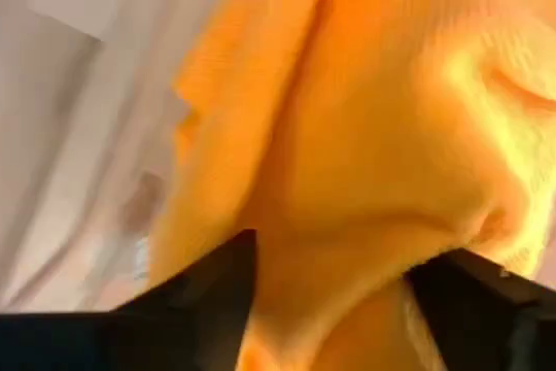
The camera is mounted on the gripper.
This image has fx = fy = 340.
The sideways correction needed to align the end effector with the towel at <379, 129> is 1.1 cm right.
